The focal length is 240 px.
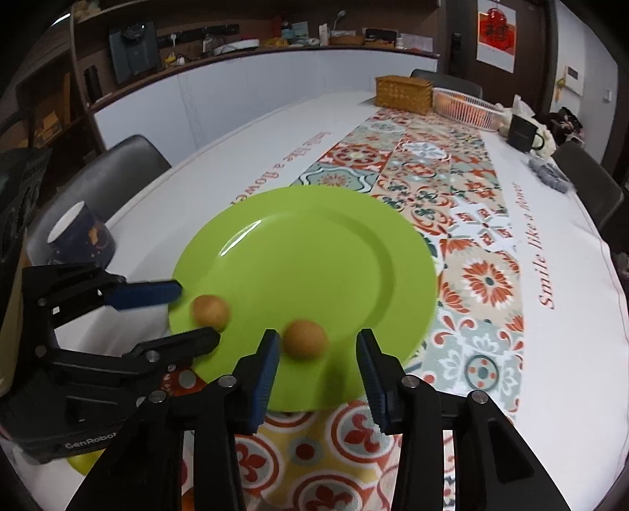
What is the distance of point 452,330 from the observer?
0.536 feet

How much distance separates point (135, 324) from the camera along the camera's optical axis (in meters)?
0.18

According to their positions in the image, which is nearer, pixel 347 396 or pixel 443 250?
pixel 347 396

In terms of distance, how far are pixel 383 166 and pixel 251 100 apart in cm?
114.1

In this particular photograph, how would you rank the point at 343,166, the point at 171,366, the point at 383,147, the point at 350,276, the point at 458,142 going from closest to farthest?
1. the point at 171,366
2. the point at 350,276
3. the point at 343,166
4. the point at 383,147
5. the point at 458,142

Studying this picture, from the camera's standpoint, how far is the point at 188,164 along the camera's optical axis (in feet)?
1.31

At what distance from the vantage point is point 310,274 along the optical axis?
0.20 m

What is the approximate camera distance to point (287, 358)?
15.1 centimetres

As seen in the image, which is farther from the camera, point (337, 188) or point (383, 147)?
point (383, 147)

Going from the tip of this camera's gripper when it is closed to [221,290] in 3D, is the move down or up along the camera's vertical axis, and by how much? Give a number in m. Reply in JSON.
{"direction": "up", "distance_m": 0.020}

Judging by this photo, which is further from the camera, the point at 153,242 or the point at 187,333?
the point at 153,242

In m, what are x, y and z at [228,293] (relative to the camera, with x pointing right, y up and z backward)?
(-0.075, -0.019, -0.191)

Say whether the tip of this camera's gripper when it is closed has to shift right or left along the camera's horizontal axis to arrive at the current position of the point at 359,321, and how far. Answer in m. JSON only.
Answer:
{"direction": "right", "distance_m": 0.028}

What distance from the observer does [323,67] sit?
1.34 m

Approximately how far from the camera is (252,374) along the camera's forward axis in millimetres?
86

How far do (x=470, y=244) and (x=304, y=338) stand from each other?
0.648ft

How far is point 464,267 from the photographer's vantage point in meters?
0.20

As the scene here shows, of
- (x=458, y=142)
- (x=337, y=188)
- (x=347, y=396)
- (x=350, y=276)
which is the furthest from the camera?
(x=458, y=142)

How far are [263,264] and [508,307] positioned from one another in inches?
8.95

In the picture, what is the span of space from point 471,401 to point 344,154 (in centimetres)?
37.4

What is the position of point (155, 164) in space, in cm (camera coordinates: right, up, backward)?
(-34.8, 22.6, -39.6)

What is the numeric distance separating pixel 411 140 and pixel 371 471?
0.50 meters

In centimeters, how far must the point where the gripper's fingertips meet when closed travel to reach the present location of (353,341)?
3.5

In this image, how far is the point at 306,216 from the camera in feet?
0.79

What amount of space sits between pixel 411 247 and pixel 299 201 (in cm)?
12.3

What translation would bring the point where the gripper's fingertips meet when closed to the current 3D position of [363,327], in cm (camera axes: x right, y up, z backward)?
(3.0, -0.3, -3.3)

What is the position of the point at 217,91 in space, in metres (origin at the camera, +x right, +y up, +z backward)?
(-0.474, 0.841, -0.833)
